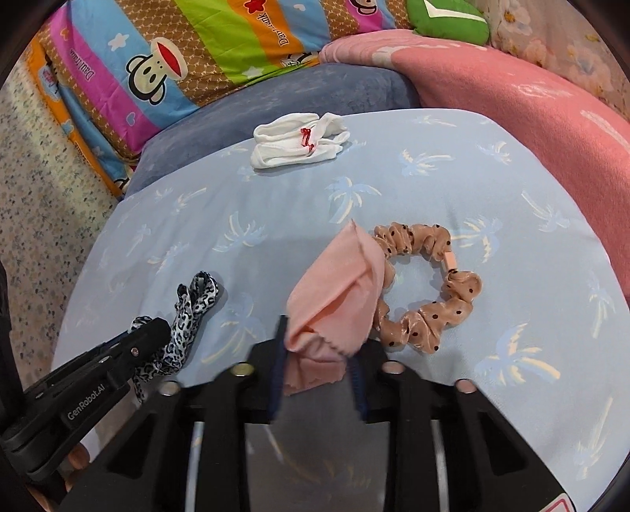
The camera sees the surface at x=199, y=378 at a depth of 13 cm.
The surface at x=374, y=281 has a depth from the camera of 10 cm.
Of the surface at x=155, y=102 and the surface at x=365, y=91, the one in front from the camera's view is the surface at x=365, y=91.
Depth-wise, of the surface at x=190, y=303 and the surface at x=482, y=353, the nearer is the surface at x=482, y=353.
